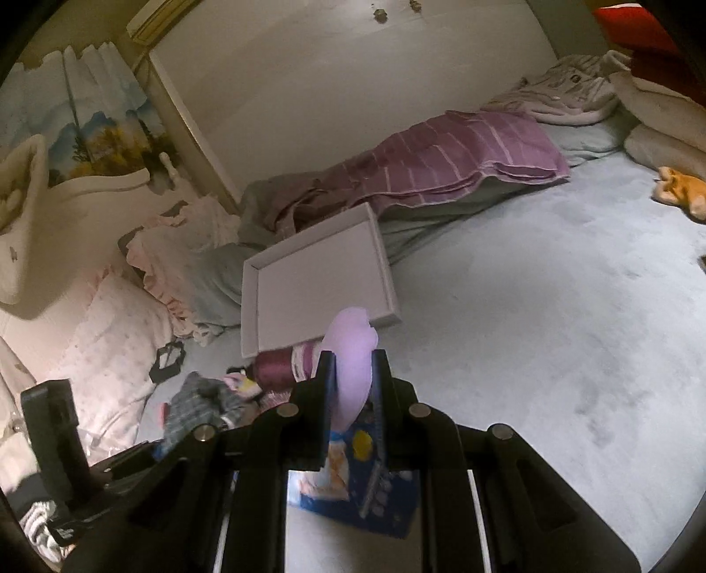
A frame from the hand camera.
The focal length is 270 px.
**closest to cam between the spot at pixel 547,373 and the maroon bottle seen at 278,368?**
spot at pixel 547,373

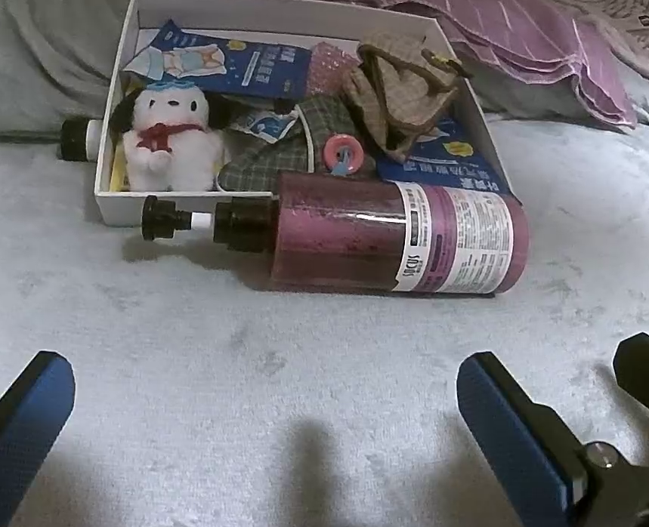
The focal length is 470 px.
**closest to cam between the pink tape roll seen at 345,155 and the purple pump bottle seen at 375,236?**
purple pump bottle

